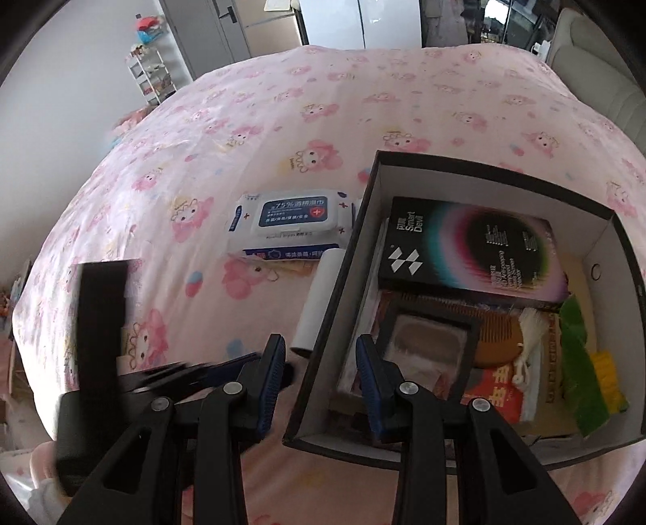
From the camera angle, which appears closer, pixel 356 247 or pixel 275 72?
pixel 356 247

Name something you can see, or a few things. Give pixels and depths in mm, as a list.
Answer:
- tube (318,303): 207 mm

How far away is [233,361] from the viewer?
17.9 centimetres

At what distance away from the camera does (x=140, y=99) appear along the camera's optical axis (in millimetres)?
1419

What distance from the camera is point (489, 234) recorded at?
0.623 ft

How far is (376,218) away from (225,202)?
23.0 cm

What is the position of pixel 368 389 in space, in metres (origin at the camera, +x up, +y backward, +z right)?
(-0.043, -0.086, 0.019)

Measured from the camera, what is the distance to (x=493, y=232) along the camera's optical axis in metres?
0.189

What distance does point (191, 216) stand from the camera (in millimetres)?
330

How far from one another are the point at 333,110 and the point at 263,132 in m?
0.147

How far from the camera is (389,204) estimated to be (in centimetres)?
23.6

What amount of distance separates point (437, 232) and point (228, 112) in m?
0.616

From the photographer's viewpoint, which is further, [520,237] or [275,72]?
[275,72]

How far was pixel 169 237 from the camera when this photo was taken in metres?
0.315

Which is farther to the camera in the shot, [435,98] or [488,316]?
[435,98]

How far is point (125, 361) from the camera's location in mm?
226

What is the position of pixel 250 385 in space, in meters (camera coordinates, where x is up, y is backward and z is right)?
(-0.040, -0.082, -0.025)

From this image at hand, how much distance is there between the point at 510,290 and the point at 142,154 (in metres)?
0.833
